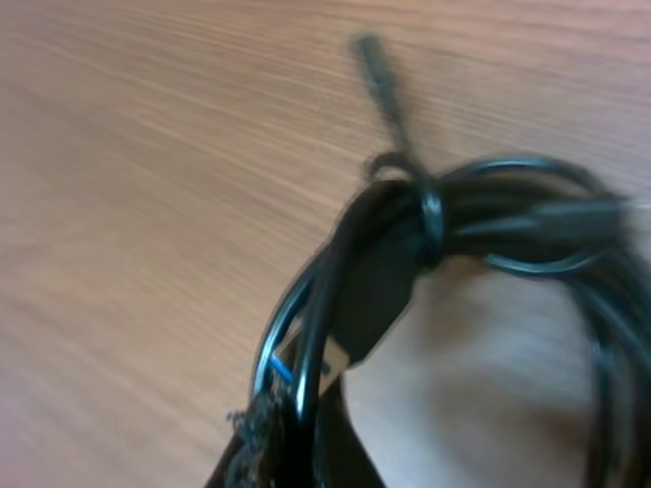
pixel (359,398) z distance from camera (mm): 182
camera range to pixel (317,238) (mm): 205
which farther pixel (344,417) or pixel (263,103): pixel (263,103)
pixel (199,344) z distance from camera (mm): 221
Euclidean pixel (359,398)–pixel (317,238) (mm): 64
